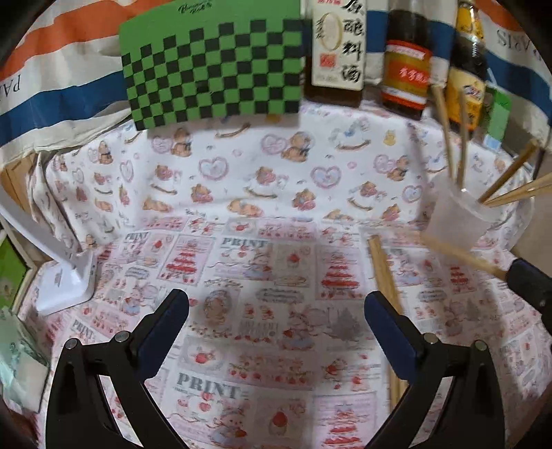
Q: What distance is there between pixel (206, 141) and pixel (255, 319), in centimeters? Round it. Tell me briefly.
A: Straight-line distance, pixel (206, 141) to pixel (255, 319): 19 cm.
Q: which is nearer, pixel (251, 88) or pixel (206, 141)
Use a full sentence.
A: Pixel (251, 88) and pixel (206, 141) differ in depth, and the closer of them is pixel (251, 88).
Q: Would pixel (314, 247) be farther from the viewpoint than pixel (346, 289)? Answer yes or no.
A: yes
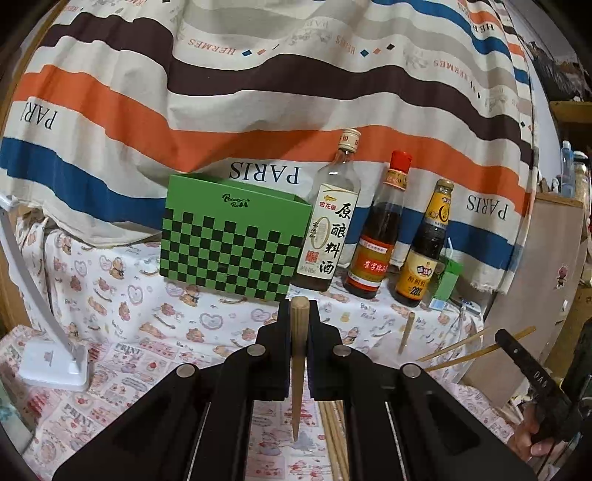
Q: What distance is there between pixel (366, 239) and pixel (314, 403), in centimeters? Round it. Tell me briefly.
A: Straight-line distance, pixel (366, 239) to pixel (314, 403): 27 cm.
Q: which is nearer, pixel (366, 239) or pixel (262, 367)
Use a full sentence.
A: Pixel (366, 239) and pixel (262, 367) differ in depth, and the closer of them is pixel (262, 367).
